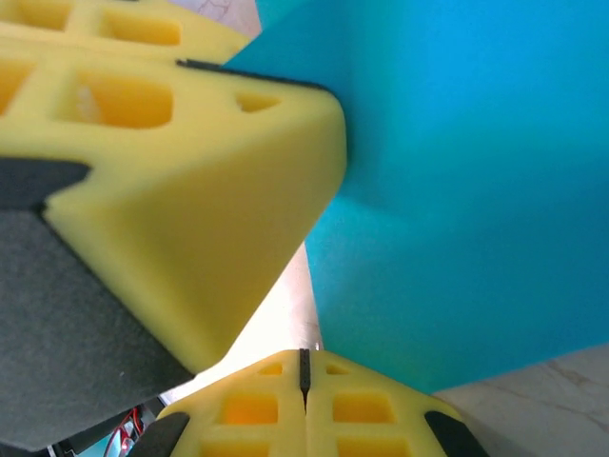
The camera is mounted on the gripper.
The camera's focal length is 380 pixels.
farther from camera: point (286,291) or point (237,193)? Answer: Point (286,291).
Which one is more distant from the lens: point (74,153) or point (271,305)? Answer: Point (271,305).
What's the distance to point (338,365) from the camera position, in centimetres? Answer: Approx. 8.0 centimeters.
How much distance separates the camera from point (352,432), in centimetres? Answer: Approx. 5.7 centimeters.
Where along the depth axis is point (198,272), counting from the camera, in centimetres? Answer: Approx. 3.9 centimeters.
